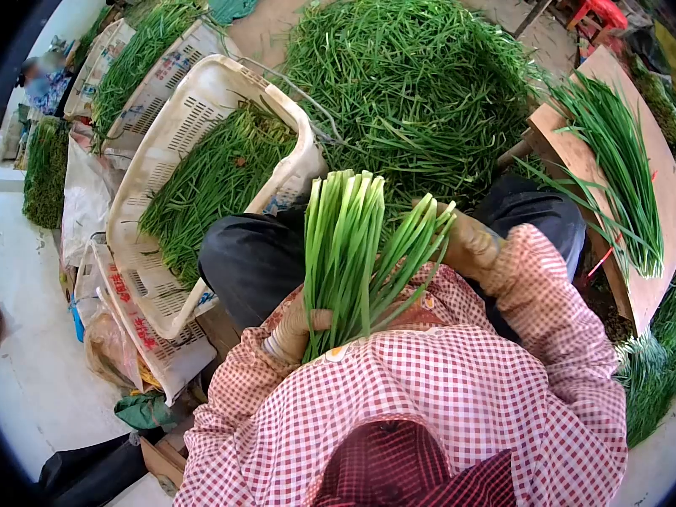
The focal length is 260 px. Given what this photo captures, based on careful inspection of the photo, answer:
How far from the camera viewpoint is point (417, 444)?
0.505 ft

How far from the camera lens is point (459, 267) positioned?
12.88 inches

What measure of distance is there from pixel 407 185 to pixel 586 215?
47.0 centimetres

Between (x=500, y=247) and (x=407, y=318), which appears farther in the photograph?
(x=407, y=318)

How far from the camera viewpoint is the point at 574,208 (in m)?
0.263

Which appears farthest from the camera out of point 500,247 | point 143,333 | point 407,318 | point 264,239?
point 143,333

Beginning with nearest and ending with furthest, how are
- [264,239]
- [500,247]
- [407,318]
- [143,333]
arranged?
[500,247], [407,318], [264,239], [143,333]

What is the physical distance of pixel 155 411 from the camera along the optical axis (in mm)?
563

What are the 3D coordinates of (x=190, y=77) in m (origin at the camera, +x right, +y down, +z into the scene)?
(-0.409, -0.469, 0.498)

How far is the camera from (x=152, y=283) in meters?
0.688

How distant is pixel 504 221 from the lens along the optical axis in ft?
1.160

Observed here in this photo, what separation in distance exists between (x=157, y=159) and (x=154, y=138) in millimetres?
89

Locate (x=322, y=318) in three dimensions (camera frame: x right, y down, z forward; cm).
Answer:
(-1.8, 7.6, 29.9)

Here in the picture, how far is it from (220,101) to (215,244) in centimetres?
56.8

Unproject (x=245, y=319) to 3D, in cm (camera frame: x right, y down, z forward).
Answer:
(-14.2, 10.0, 37.0)

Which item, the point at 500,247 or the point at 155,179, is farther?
the point at 155,179

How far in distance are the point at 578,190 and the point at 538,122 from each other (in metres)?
0.141

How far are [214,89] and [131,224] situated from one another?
0.536 metres

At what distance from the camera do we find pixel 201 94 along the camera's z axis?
0.576 meters

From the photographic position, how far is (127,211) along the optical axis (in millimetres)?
660

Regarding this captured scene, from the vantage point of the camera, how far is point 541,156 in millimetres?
370

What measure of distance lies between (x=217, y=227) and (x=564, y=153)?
0.600m

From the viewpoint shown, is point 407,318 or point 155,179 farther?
point 155,179
